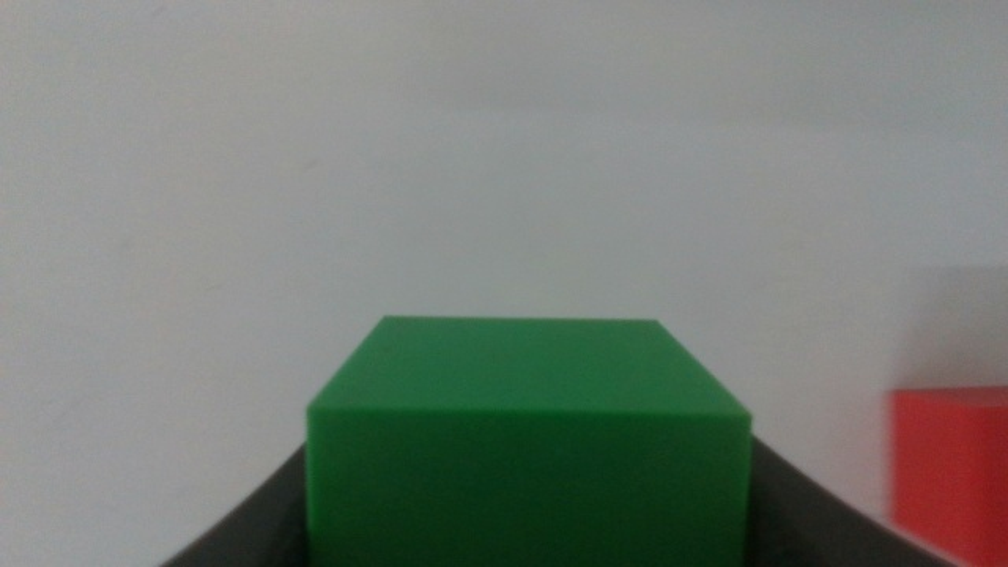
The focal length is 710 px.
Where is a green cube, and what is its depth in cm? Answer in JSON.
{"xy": [529, 441], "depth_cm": 8.3}
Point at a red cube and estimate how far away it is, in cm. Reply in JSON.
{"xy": [950, 419], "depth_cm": 22.4}
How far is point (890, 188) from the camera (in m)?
0.268
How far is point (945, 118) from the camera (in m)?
0.269
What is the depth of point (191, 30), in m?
0.271
